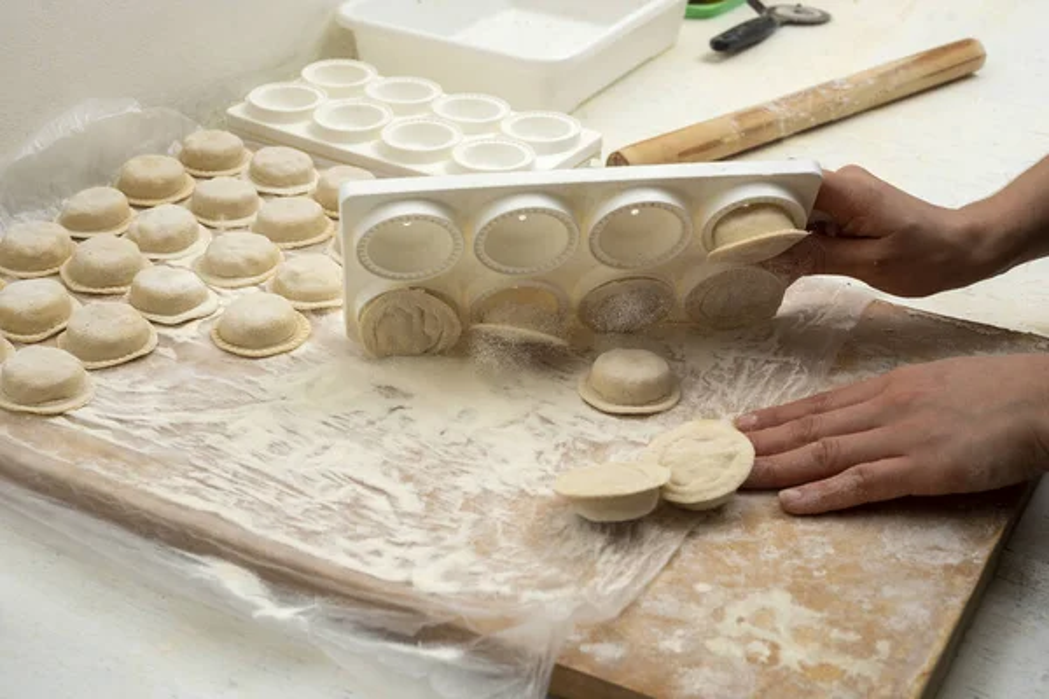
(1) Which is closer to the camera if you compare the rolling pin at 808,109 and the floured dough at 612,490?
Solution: The floured dough
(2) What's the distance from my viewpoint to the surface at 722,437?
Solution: 106.7cm
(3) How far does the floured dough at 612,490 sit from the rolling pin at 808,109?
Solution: 60.7cm
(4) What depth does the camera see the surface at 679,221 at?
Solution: 115.3cm
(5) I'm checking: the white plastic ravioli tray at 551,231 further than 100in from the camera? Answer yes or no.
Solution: No
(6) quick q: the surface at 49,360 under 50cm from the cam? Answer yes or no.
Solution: No
